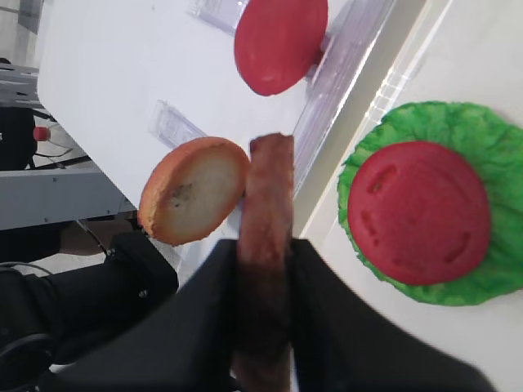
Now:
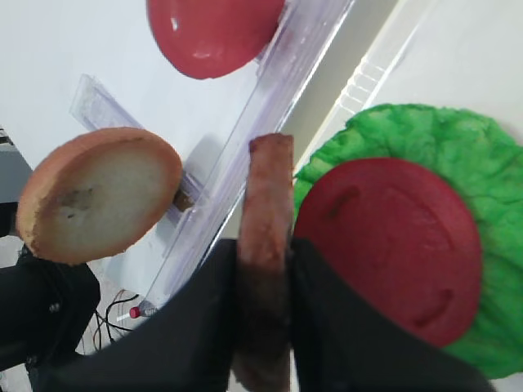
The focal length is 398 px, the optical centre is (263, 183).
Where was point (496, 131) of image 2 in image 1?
[490, 116]
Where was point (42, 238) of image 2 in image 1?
[158, 223]
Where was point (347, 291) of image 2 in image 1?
on the gripper
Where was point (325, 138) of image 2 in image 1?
[364, 132]
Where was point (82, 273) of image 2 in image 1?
[162, 263]
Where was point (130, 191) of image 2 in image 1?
[214, 186]
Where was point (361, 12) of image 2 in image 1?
[386, 38]
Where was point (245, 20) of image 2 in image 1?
[299, 50]
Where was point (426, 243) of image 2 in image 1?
[448, 200]
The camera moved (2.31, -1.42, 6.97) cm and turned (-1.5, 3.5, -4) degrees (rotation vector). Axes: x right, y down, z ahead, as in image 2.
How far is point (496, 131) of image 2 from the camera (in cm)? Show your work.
In image 1: (490, 116)
Lens distortion: small
With the camera's turn undone = (490, 116) rotated by (1.5, -3.5, 4) degrees = (464, 122)
Shift in x = 464 − 496 = -32 px
Pixels from centre = 464 − 263 = 201 px
Depth = (focal length × move right − pixels from centre × move ahead) ÷ shift = (398 × 2.31 − 201 × 6.97) ÷ (-32) = (919.38 − 1400.97) ÷ (-32) = -481.59 ÷ (-32) = 15.0 cm
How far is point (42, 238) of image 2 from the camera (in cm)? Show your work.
In image 1: (158, 223)
Lens distortion: small
With the camera's turn undone = (158, 223) rotated by (1.5, -3.5, 4) degrees = (130, 205)
Shift in x = 130 − 42 = 88 px
Pixels from centre = 130 − 263 = -133 px
Depth = (focal length × move right − pixels from centre × move ahead) ÷ shift = (398 × 2.31 − (-133) × 6.97) ÷ 88 = (919.38 − (-927.01)) ÷ 88 = 1846.39 ÷ 88 = 21.0 cm
